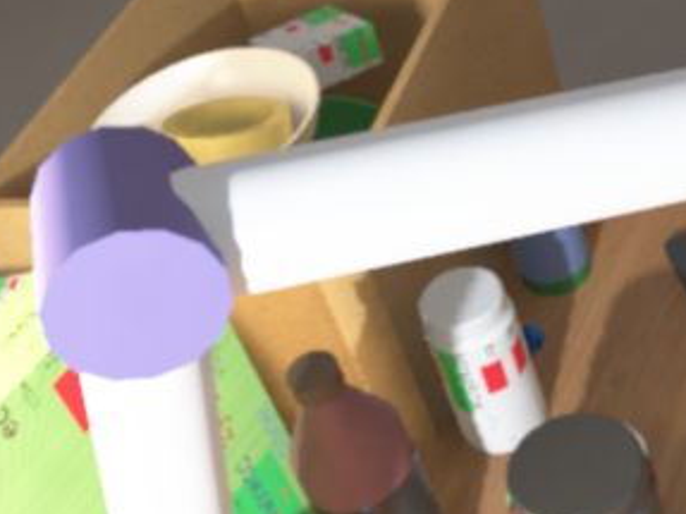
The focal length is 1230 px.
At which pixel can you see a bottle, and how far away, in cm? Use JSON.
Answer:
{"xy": [371, 496], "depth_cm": 69.4}

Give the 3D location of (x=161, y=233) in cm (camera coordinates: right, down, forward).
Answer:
(-5.3, -0.7, 36.6)

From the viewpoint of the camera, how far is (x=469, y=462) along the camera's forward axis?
0.85m

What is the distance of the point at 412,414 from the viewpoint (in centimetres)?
86.2

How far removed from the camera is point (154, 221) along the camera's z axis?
1.209 ft

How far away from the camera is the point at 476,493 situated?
0.83 meters

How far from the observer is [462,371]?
2.597ft

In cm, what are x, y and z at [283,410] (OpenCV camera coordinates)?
(-4.2, 11.0, 91.3)

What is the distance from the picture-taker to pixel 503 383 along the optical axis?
2.623ft

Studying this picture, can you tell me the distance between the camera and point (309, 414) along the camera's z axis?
68.3 cm

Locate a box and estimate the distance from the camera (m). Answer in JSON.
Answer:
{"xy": [326, 44], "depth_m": 1.004}

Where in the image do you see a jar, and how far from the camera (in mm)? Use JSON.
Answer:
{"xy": [481, 357], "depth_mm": 781}

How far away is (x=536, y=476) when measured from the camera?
0.68 m
